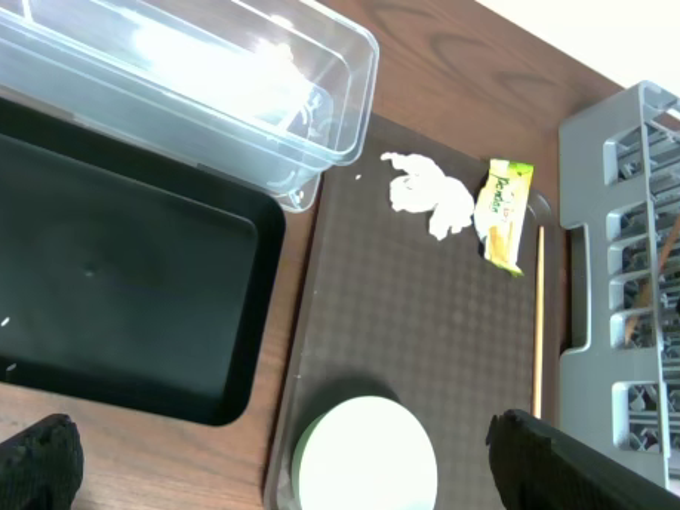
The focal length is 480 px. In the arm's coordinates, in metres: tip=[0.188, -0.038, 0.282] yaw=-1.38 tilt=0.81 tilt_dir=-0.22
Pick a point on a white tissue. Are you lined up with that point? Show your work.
White tissue: pixel (424, 190)
Going straight down, the gripper lands at: (127, 408)
Offset right in the image ≈ 0.273 m
Offset up in the image ≈ 0.215 m
Image right, in the arm's axes = (cos(yaw), sin(yaw)) = (cos(-1.38), sin(-1.38)) = (0.190, -0.982)
Image up, in the arm's axes = (-sin(yaw), cos(yaw)) = (0.982, 0.190)
Move = offset right * image right + offset up * image up = 0.273 * (0.190, -0.982) + 0.215 * (0.982, 0.190) = (0.263, -0.227) m
Goal = tip + move = (0.188, -0.038) + (0.263, -0.227) = (0.451, -0.265) m
Distance to move = sqrt(0.263^2 + (-0.227)^2) = 0.347 m
Lined up (within 0.02 m)? 0.347 >= 0.02, so no
